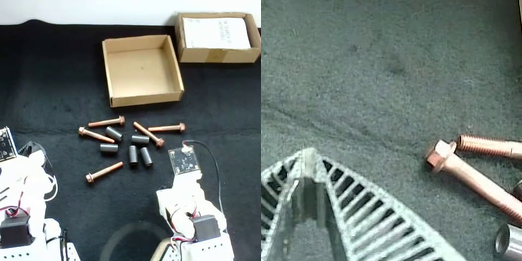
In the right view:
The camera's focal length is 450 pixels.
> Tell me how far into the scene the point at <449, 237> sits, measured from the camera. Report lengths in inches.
Approximately 9.2 in
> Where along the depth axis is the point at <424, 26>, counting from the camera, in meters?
Approximately 0.296 m
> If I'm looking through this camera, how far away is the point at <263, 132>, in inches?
Approximately 9.0 in
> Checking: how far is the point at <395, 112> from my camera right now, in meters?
Approximately 0.258 m
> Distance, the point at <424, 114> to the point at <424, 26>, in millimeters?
Approximately 67 mm
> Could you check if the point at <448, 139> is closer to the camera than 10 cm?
No
